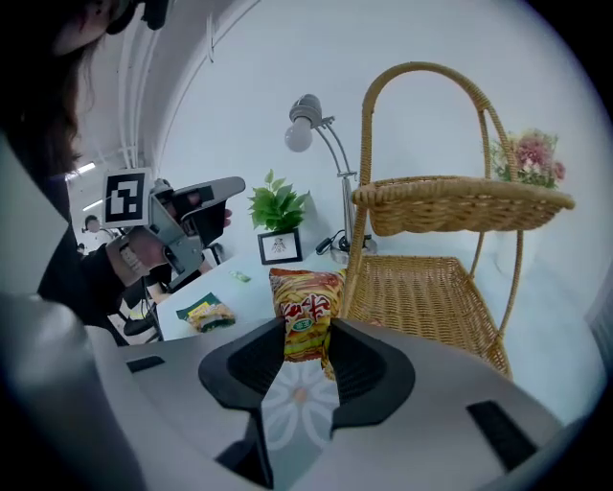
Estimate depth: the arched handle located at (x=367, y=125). About 10.4 cm from the camera.
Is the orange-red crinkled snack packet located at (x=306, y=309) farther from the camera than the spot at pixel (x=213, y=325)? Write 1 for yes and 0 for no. 0
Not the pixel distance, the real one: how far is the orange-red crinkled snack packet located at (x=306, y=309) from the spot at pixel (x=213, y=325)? Somewhere around 30.3 cm.
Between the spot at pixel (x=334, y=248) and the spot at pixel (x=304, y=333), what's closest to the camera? That's the spot at pixel (x=304, y=333).
